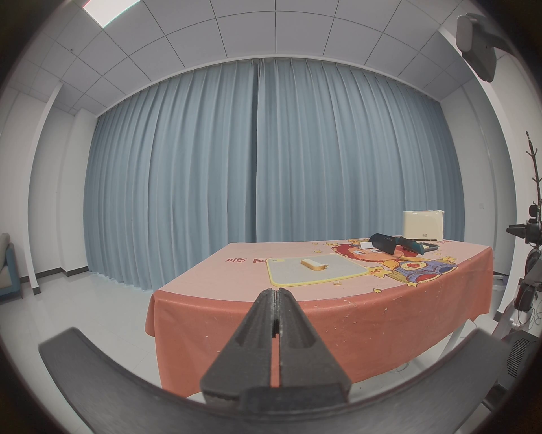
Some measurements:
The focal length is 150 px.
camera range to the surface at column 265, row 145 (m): 1.27
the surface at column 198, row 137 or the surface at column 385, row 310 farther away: surface at column 198, row 137
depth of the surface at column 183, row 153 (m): 1.32
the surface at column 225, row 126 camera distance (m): 1.29
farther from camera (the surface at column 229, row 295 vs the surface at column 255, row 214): surface at column 255, row 214
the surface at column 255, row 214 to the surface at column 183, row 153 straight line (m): 1.00
